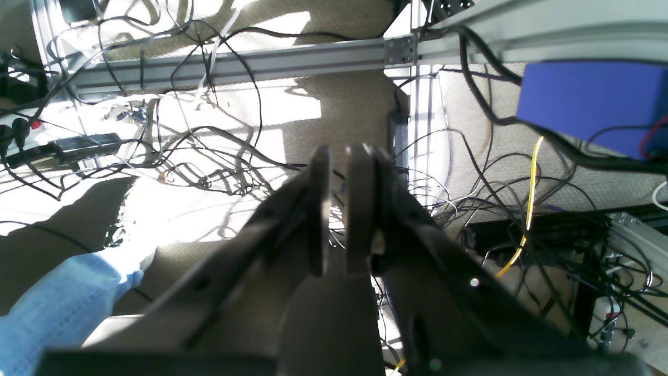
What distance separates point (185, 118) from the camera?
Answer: roughly 0.796 meters
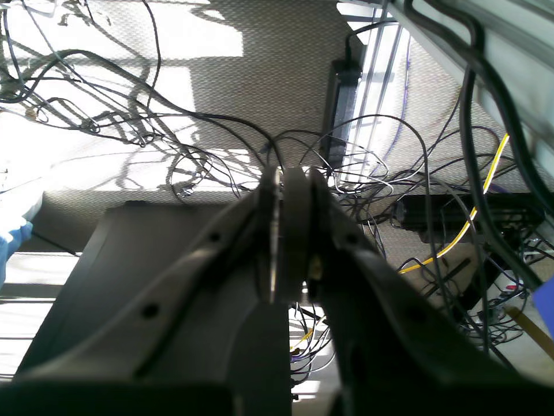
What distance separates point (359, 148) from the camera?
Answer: roughly 0.685 meters
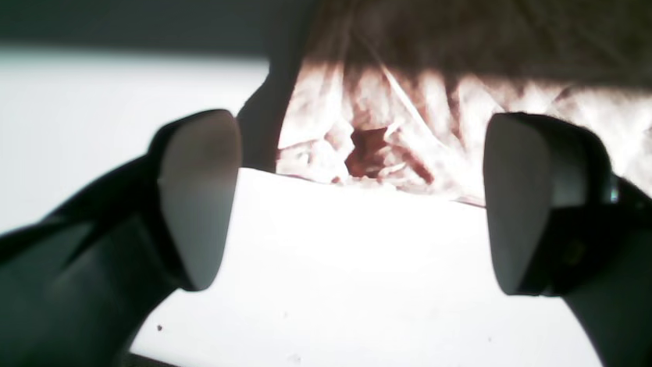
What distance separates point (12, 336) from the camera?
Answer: roughly 0.057 meters
